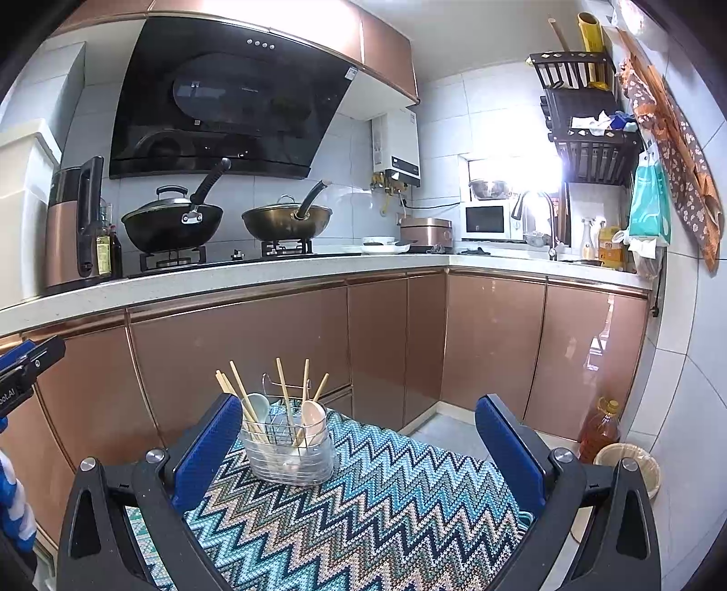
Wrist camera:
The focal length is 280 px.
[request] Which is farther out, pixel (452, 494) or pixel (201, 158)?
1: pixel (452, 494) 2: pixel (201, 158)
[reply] 2
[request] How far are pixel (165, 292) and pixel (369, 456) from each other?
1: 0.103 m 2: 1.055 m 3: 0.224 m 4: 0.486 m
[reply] 4
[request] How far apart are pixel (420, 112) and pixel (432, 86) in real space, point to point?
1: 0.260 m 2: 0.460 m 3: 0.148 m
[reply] 1
